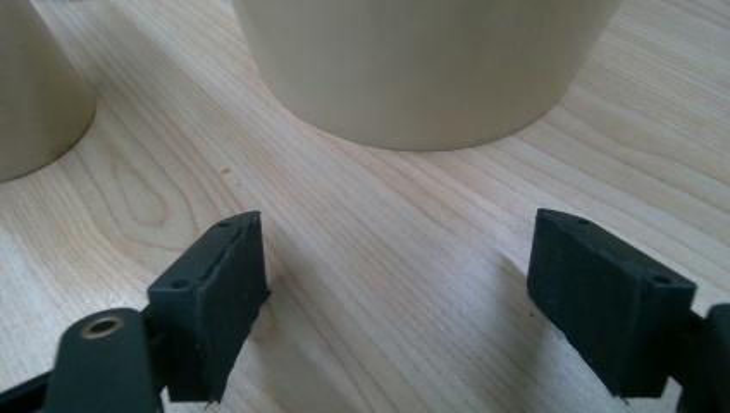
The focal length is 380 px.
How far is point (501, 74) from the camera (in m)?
0.103
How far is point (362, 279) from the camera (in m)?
0.105
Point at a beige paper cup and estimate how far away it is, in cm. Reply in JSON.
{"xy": [424, 74], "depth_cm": 9.9}
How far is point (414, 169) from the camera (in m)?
0.123
